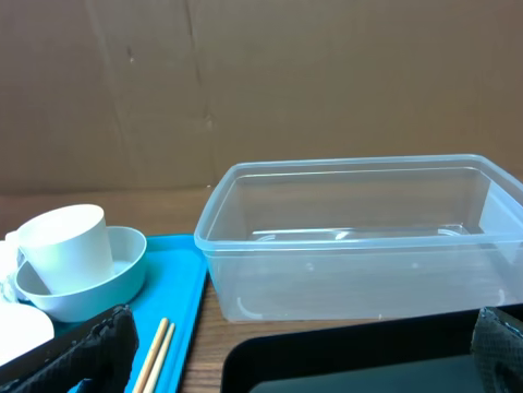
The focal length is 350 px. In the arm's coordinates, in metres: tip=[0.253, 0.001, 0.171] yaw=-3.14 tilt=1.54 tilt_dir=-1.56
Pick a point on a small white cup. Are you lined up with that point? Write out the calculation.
Small white cup: at (62, 238)
Where the gripper would land if it went straight down: below the picture
Gap right in the picture ≈ -0.246 m
Gap up in the picture ≈ 0.218 m
Picture right, in the arm's axes = (cos(yaw), sin(yaw)) = (cos(-3.14), sin(-3.14)) = (-1.000, -0.002)
Picture up, in the arm's axes = (-sin(yaw), cos(yaw)) = (0.002, -1.000)
Move = gap right × picture right + gap up × picture up = -0.246 × (-1.000, -0.002) + 0.218 × (0.002, -1.000) = (0.246, -0.218) m
Target = tip + move = (0.253, 0.001) + (0.246, -0.218) = (0.499, -0.217) m
Distance to move = √(0.246² + (-0.218)²) = 0.329 m
Lined up (within 0.02 m)? 0.329 ≥ 0.02, so no
